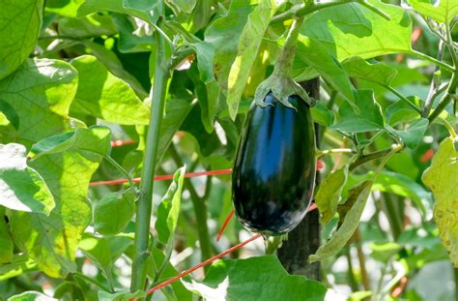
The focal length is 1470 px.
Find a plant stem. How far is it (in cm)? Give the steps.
Pixel: (150, 165)
Edges: (136, 289), (161, 36)
Size in the image = sqrt((161 - 136)^2 + (289 - 36)^2) = 254 px
Actual size ≈ 27.4 cm
Distance from the camera = focal length * actual size / size in the image = 1470 * 27.4 / 254 = 158.6 cm
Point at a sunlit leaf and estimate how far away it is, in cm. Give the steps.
Pixel: (345, 222)
Edges: (322, 259), (369, 181)
Size in the image = sqrt((369 - 322)^2 + (259 - 181)^2) = 91 px
Actual size ≈ 10.1 cm
Distance from the camera = focal length * actual size / size in the image = 1470 * 10.1 / 91 = 163.2 cm
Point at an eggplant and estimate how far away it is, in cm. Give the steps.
Pixel: (274, 166)
Edges: (266, 234), (288, 97)
Size in the image = sqrt((288 - 266)^2 + (234 - 97)^2) = 139 px
Actual size ≈ 13.8 cm
Distance from the camera = focal length * actual size / size in the image = 1470 * 13.8 / 139 = 145.9 cm
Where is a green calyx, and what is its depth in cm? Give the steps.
Pixel: (284, 75)
Edges: (271, 105), (298, 18)
Size in the image = sqrt((298 - 271)^2 + (105 - 18)^2) = 91 px
Actual size ≈ 9.0 cm
Distance from the camera = focal length * actual size / size in the image = 1470 * 9.0 / 91 = 145.4 cm
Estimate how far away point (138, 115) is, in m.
1.740
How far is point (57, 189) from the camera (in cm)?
168.7
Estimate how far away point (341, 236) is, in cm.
160.3
